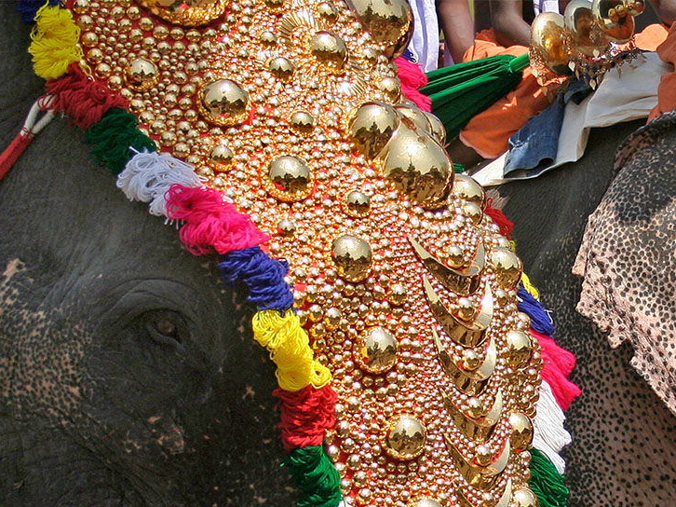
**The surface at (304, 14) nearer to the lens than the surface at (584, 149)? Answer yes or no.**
yes

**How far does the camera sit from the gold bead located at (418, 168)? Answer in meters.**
about 2.84 m

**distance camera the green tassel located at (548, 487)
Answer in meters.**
about 3.00 m

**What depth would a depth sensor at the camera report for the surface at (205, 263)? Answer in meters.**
about 2.79 m

